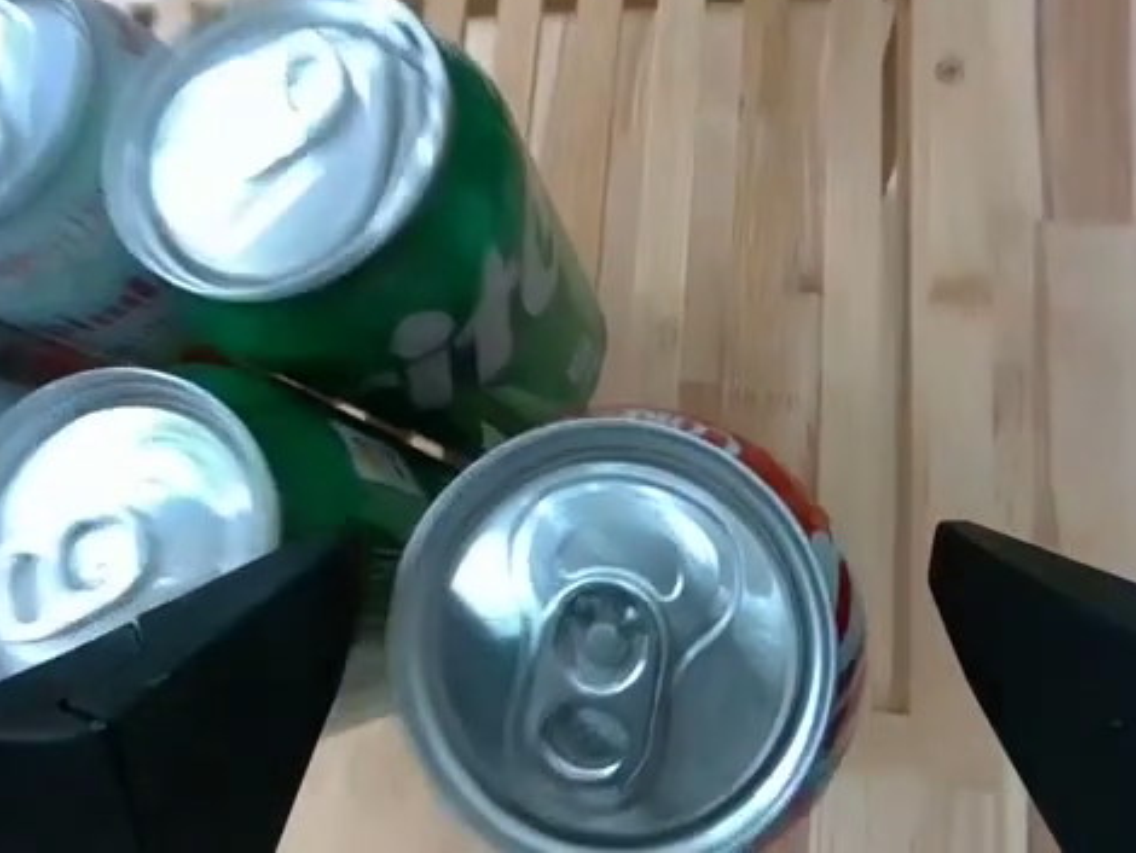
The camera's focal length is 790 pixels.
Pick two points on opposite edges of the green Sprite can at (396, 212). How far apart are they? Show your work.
True span ≈ 5.8 cm
Edges: (185, 318), (522, 150)
Span in the image = sqrt((522 - 185)^2 + (318 - 150)^2) = 377 px
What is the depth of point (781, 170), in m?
0.232
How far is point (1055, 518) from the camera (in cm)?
19.8
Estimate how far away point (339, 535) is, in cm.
10.1
